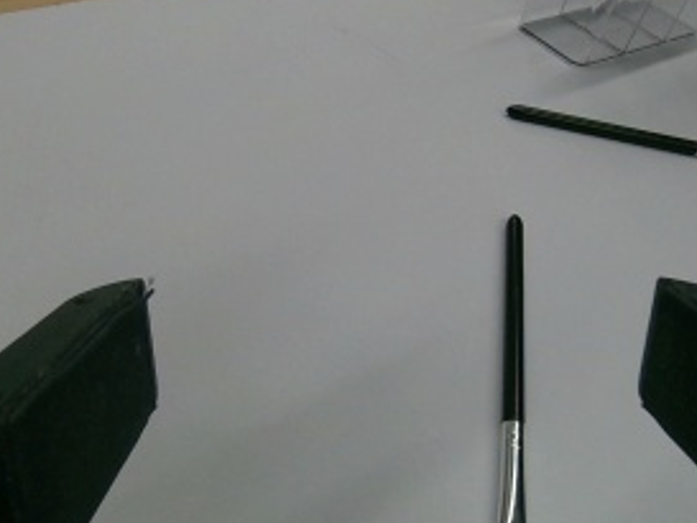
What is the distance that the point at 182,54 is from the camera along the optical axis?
1.048 ft

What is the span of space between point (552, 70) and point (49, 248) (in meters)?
0.299

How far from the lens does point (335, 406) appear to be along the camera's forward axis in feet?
0.603

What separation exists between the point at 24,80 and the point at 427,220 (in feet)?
0.736

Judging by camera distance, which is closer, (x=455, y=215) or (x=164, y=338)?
(x=164, y=338)

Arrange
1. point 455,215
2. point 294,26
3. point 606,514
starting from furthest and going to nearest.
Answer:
1. point 294,26
2. point 455,215
3. point 606,514

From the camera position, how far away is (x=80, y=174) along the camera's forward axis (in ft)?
0.808

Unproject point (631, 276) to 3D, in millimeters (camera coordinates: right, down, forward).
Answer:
(120, 7, 236)

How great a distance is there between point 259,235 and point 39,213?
9.2cm

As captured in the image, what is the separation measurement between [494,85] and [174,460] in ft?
0.880

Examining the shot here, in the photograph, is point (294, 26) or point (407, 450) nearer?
point (407, 450)

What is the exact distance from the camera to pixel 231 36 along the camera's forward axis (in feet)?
1.106

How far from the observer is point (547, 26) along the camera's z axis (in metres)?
0.359

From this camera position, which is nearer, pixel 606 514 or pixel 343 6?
pixel 606 514

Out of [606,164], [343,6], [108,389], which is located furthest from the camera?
[343,6]

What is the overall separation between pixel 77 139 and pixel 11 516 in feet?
0.780

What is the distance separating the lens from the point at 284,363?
19.3 cm

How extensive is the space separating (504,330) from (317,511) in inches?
3.73

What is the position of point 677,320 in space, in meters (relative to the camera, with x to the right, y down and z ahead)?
(0.052, 0.009, 0.087)

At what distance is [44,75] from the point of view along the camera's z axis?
294 millimetres

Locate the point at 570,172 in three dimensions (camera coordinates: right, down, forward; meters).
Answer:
(0.111, -0.045, 0.280)

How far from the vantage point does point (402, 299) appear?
0.709ft

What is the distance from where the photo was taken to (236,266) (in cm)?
21.9
